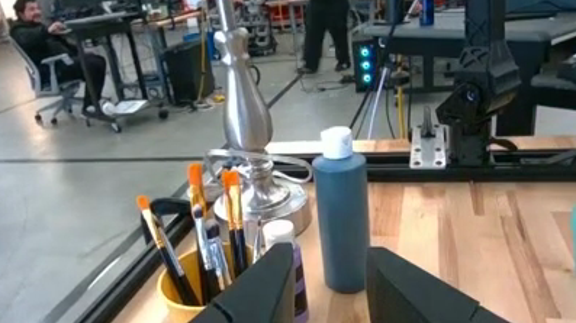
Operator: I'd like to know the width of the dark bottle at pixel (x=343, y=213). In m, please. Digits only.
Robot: 0.046
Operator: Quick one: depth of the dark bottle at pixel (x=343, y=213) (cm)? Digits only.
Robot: 43.2
